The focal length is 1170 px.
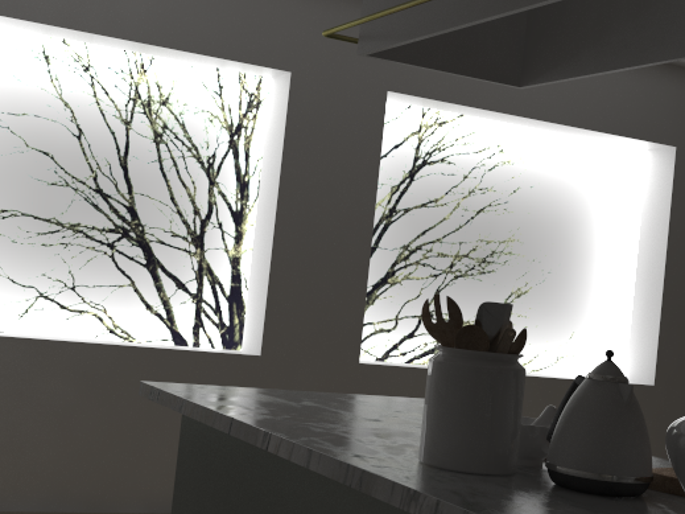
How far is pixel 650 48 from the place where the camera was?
2.15 metres

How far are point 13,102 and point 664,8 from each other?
3.54m

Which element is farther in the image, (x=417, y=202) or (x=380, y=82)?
(x=417, y=202)

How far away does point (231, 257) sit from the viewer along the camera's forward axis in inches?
217

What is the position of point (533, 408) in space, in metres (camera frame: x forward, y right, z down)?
(5.81, 0.95, 0.75)

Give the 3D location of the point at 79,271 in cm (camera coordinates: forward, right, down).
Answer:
(518, -116, 6)

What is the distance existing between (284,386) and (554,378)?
1.48 meters

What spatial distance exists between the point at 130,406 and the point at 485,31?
9.53ft

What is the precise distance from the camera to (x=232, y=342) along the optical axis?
552 centimetres

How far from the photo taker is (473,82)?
5.61 meters

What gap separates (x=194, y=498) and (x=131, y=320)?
2525 mm

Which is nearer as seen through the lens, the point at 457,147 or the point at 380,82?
the point at 380,82

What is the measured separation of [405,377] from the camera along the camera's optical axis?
548 cm

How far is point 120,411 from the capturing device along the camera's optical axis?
486cm

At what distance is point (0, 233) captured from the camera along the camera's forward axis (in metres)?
5.02

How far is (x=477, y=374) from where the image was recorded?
6.60ft

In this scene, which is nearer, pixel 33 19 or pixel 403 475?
pixel 403 475

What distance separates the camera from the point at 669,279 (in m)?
6.19

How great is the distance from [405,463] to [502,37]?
959 mm

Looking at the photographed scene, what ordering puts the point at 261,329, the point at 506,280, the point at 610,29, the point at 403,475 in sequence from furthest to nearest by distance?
the point at 506,280, the point at 261,329, the point at 610,29, the point at 403,475

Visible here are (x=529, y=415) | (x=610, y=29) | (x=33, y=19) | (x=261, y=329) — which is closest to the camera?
(x=610, y=29)

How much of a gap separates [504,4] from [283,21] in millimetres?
3368

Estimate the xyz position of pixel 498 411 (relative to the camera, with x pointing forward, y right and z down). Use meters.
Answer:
(2.02, 0.27, 0.26)
